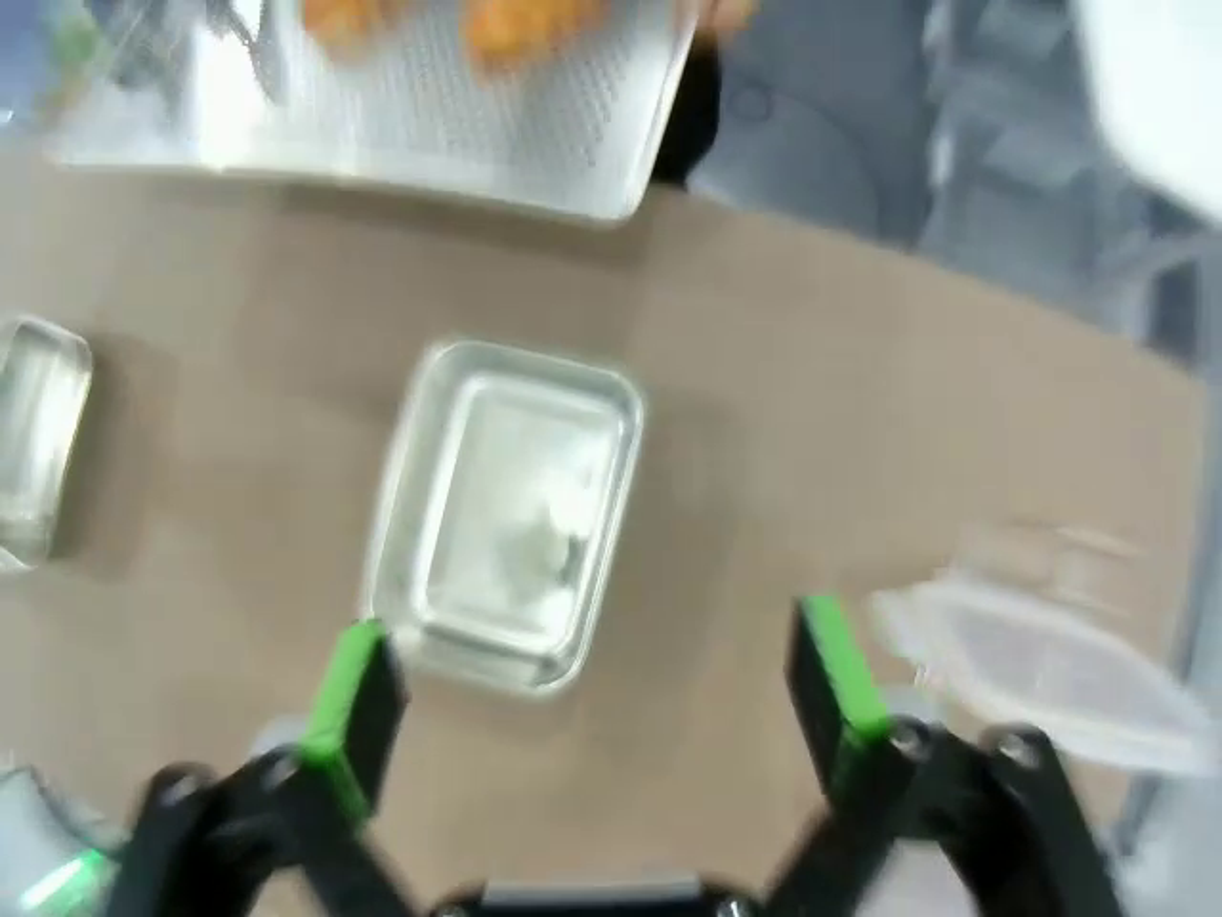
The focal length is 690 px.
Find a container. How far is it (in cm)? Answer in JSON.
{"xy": [516, 447], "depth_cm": 43.1}
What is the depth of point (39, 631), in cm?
43.1
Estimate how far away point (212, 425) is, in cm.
44.3
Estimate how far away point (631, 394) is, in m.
0.43
